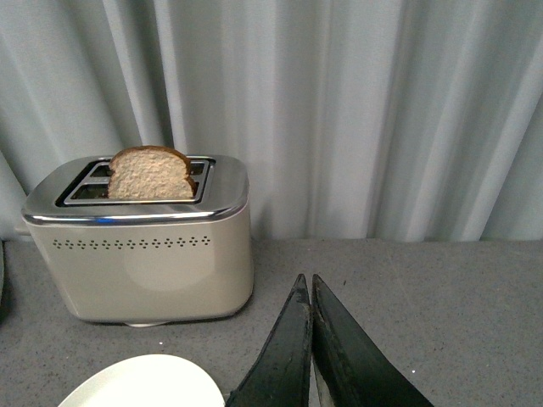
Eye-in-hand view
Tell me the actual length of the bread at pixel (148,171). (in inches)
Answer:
That's around 3.5 inches.
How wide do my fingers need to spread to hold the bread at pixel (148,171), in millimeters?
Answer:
Close to 60 millimeters.
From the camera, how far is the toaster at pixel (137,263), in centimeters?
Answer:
Estimated at 38.3 centimeters.
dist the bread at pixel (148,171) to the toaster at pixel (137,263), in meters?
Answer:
About 0.105 meters, straight-line.
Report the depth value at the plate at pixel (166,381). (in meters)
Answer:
0.382 meters or so.
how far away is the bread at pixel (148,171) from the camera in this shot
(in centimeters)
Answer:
I'd say 38.8 centimeters.
